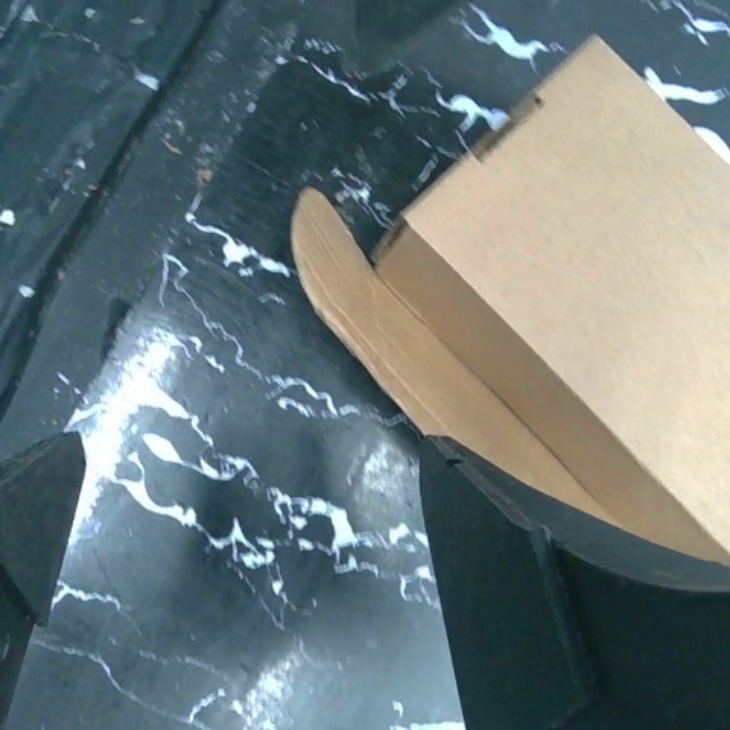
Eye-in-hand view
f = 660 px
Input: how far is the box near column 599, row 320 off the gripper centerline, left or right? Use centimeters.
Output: Approximately 10.6 centimeters right.
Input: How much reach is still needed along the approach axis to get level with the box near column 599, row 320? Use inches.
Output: Something like 2.2 inches.
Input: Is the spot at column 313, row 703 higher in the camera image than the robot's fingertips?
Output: No.
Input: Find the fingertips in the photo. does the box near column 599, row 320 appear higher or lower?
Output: In the photo, the box near column 599, row 320 appears higher than the fingertips.
